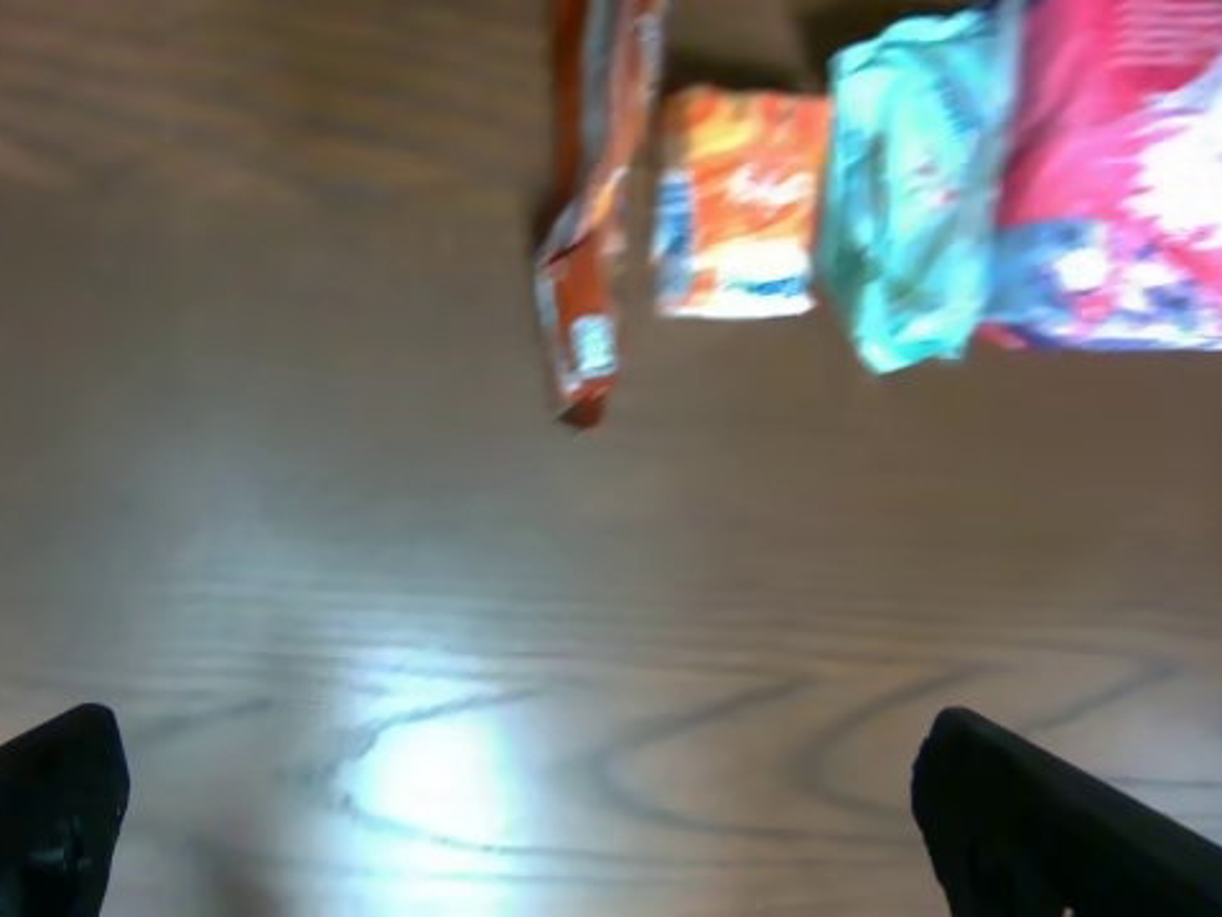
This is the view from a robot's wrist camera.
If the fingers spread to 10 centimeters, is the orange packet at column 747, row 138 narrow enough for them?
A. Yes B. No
A

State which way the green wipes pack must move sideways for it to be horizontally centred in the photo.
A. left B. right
A

